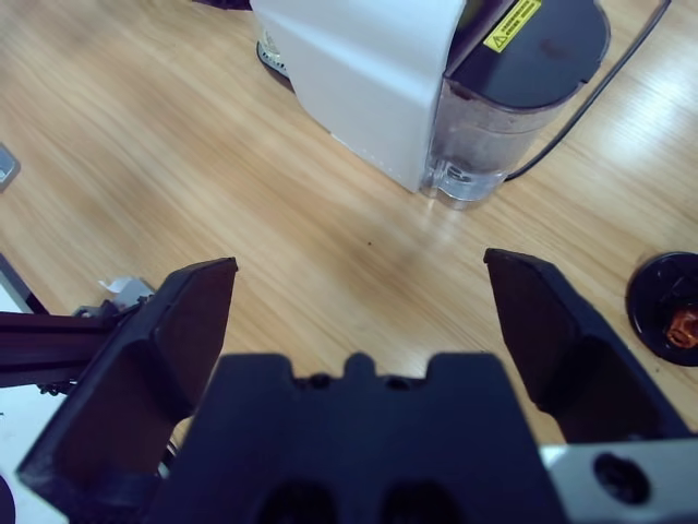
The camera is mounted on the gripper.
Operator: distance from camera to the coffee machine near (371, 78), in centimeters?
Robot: 23.5 cm
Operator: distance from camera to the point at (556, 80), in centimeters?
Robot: 18.6 cm
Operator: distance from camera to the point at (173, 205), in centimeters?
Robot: 38.6 cm
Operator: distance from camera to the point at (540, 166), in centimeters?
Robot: 34.9 cm
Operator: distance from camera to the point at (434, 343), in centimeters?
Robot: 32.9 cm
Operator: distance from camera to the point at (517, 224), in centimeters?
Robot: 34.2 cm
